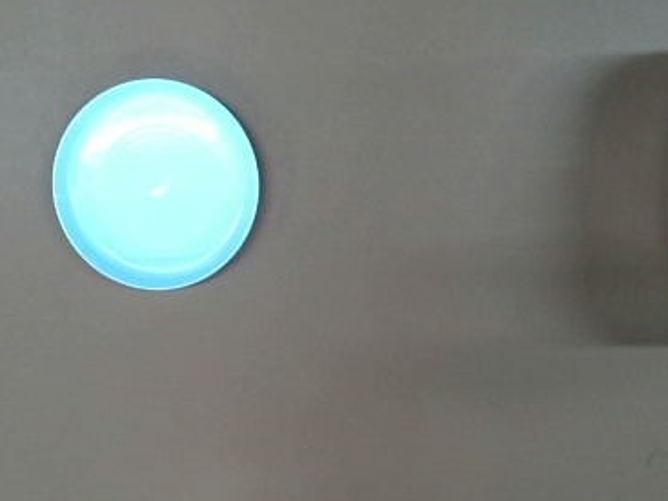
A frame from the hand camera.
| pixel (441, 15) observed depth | 0.63m |
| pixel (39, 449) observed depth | 0.65m |
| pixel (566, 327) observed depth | 0.66m |
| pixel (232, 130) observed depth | 0.62m |
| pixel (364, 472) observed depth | 0.67m |
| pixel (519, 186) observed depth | 0.65m |
